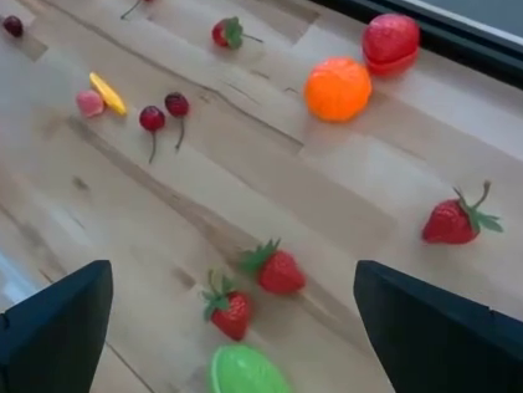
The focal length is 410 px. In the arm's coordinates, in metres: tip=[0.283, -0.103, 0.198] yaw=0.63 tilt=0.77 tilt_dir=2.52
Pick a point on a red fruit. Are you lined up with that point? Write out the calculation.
Red fruit: at (455, 223)
Spot straight below the gripper: (305, 330)
Gap right in the picture ~ 0.105 m
Gap up in the picture ~ 0.064 m
Picture right, in the arm's axes = (cos(yaw), sin(yaw)) = (cos(0.63), sin(0.63)) = (0.808, 0.589)
Picture up, in the arm's axes = (-sin(yaw), cos(yaw)) = (-0.589, 0.808)
Move = gap right * picture right + gap up * picture up = 0.105 * (0.808, 0.589) + 0.064 * (-0.589, 0.808) = (0.047, 0.114) m
New position = tip + move = (0.283, -0.103) + (0.047, 0.114) = (0.330, 0.011) m
Distance to move = sqrt(0.047**2 + 0.114**2) = 0.123 m
Lined up (within 0.02 m)? 0.123 >= 0.02, so no
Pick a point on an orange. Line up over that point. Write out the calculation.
Orange: at (337, 92)
Spot straight below the gripper: (305, 330)
Gap right in the picture ~ 0.041 m
Gap up in the picture ~ 0.174 m
Picture right, in the arm's axes = (cos(yaw), sin(yaw)) = (cos(0.63), sin(0.63)) = (0.808, 0.589)
Picture up, in the arm's axes = (-sin(yaw), cos(yaw)) = (-0.589, 0.808)
Move = gap right * picture right + gap up * picture up = 0.041 * (0.808, 0.589) + 0.174 * (-0.589, 0.808) = (-0.069, 0.165) m
New position = tip + move = (0.283, -0.103) + (-0.069, 0.165) = (0.214, 0.062) m
Distance to move = sqrt((-0.069)**2 + 0.165**2) = 0.179 m
Lined up before the move (within 0.02 m)? 0.179 >= 0.02, so no
